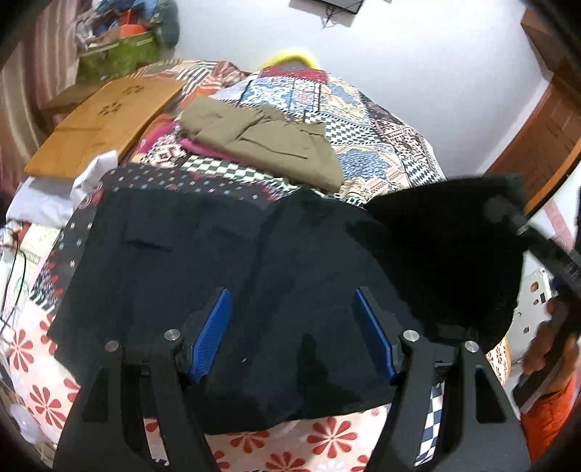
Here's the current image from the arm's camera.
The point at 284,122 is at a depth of 41 centimetres.
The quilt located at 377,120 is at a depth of 61 centimetres.
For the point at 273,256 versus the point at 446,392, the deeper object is the point at 273,256.
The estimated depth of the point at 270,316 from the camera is 17 centimetres.
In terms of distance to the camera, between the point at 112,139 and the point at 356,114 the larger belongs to the point at 356,114.
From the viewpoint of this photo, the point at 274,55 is 114 centimetres away.
